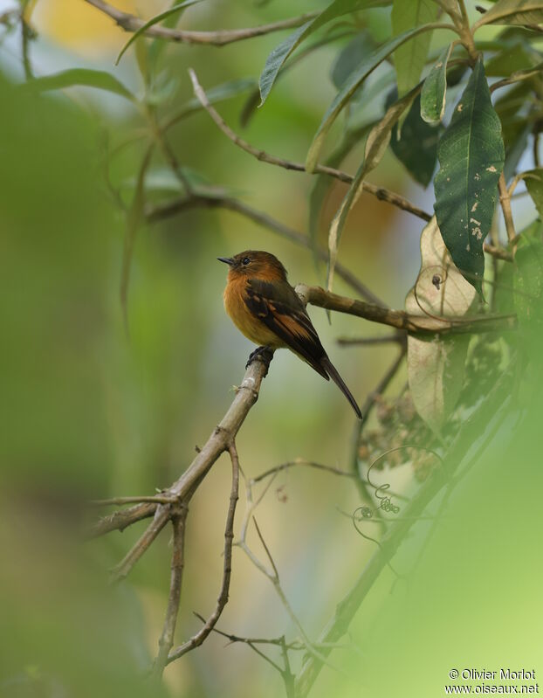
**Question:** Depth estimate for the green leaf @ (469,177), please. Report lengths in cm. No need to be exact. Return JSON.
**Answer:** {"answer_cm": 62}

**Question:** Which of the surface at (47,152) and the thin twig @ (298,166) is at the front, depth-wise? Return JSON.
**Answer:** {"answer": "surface at (47,152)"}

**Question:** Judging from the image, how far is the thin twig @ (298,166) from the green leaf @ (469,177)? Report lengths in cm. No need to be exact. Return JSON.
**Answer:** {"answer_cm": 12}

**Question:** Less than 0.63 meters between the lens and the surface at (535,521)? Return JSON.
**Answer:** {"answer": true}

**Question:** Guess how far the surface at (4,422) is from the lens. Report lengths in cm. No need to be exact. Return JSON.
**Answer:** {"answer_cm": 34}

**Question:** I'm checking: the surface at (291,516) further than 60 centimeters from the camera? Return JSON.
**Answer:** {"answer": true}

